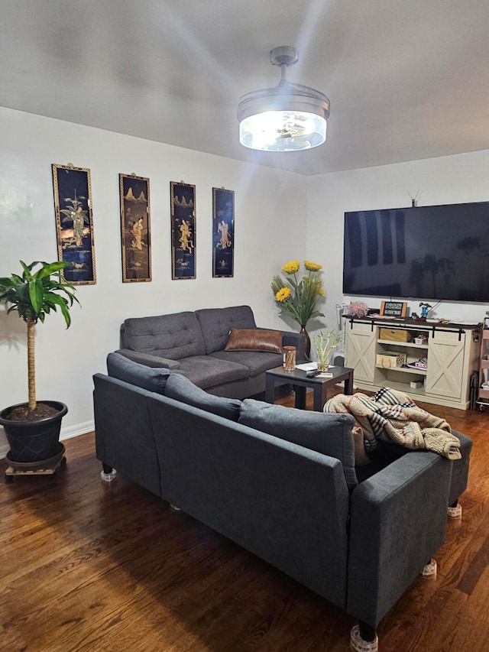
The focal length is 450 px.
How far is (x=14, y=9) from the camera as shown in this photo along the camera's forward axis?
1.94 metres

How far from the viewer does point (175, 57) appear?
2381 millimetres

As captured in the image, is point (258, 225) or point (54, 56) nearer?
point (54, 56)

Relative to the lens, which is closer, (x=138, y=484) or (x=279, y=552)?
(x=279, y=552)

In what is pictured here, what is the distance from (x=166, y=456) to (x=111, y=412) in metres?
0.58

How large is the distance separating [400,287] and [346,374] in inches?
71.1

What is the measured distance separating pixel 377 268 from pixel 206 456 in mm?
3837

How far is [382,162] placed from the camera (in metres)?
5.06

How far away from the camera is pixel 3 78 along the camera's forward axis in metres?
2.69

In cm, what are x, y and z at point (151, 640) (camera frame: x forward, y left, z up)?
(175, 36, -122)

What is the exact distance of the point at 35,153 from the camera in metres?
3.39

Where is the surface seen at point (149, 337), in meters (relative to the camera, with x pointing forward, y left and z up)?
(4.07, 0.85, -0.10)

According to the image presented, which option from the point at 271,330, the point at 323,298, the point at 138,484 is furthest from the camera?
the point at 323,298

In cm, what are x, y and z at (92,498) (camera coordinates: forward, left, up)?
(278, 93, -106)

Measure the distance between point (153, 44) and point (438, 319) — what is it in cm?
374

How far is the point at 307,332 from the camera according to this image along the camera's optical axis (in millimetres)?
5879

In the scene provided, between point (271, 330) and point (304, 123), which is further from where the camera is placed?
point (271, 330)

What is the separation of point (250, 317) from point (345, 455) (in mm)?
3440

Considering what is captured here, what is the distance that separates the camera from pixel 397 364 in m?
4.92

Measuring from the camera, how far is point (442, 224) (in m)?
4.73

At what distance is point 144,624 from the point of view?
6.02 feet

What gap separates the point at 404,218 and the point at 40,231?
3.68 m

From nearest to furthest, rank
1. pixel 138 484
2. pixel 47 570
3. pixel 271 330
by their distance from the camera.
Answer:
pixel 47 570 → pixel 138 484 → pixel 271 330
